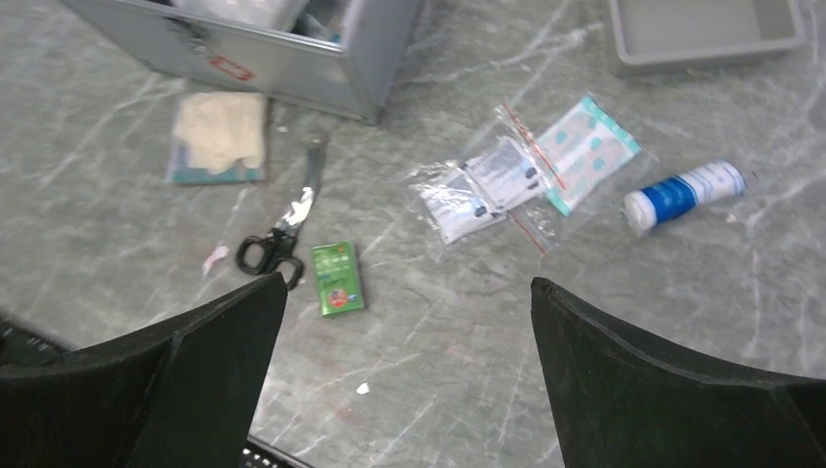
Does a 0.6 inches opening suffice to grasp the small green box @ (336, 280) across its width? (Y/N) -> N
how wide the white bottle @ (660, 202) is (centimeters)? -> 2.8 centimeters
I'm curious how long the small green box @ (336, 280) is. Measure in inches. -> 2.2 inches
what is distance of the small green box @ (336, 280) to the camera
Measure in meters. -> 0.347 meters
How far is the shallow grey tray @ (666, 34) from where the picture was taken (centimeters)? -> 37.4 centimeters
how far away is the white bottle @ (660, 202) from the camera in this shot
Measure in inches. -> 12.7 inches
